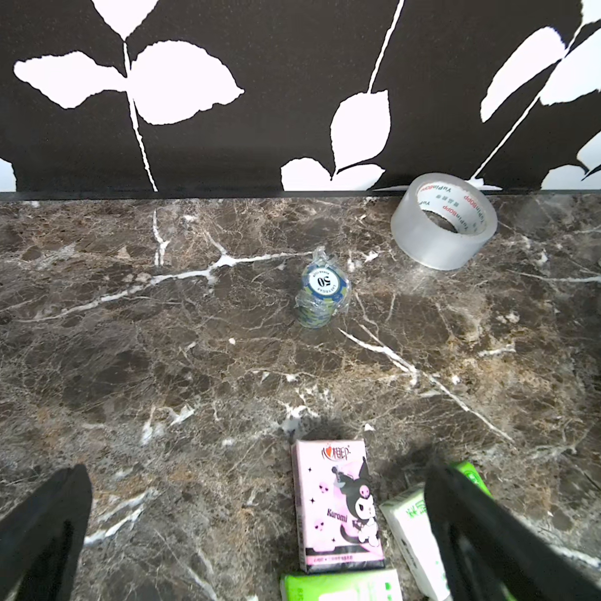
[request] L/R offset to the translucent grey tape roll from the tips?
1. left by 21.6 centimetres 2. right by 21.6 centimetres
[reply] 2. right by 21.6 centimetres
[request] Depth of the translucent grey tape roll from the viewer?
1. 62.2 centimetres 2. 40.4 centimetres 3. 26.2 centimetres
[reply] 2. 40.4 centimetres
